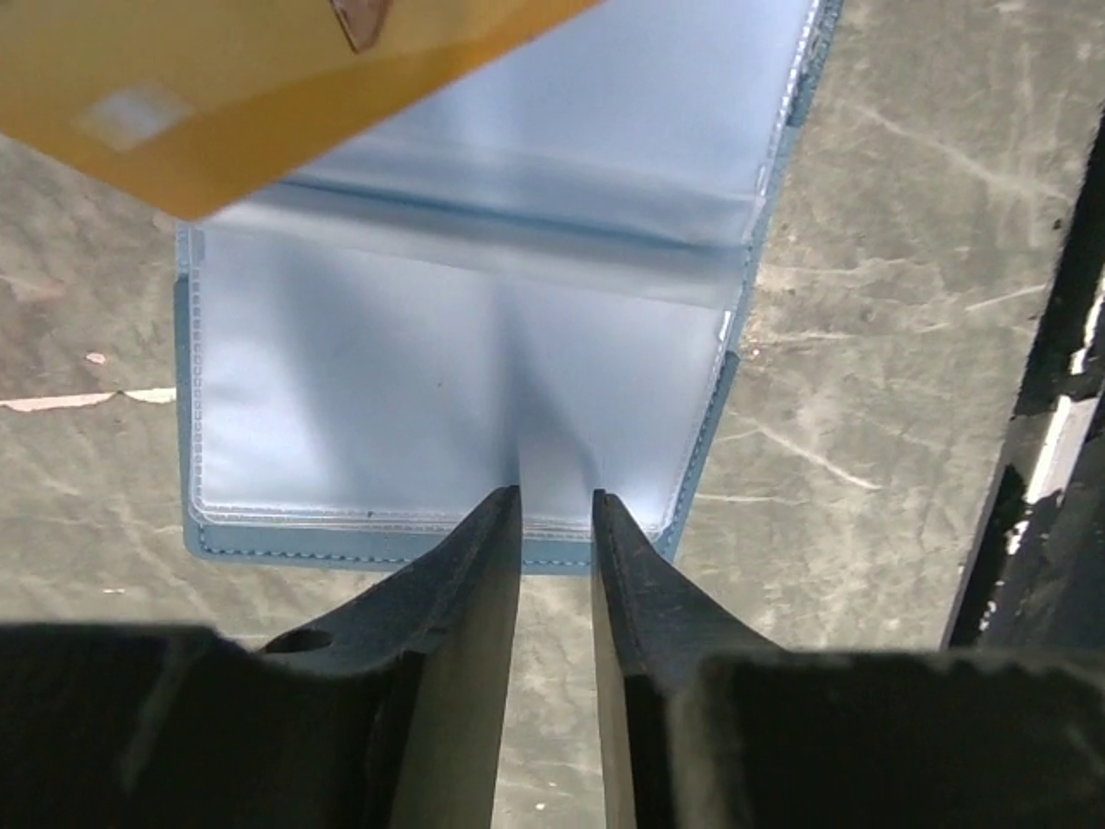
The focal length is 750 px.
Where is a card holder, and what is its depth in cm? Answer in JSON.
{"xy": [463, 301], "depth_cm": 13.8}
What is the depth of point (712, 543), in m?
0.182
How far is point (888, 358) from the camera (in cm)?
16.2
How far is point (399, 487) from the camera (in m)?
0.154
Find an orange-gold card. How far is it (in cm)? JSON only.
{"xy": [183, 95], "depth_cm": 8.3}
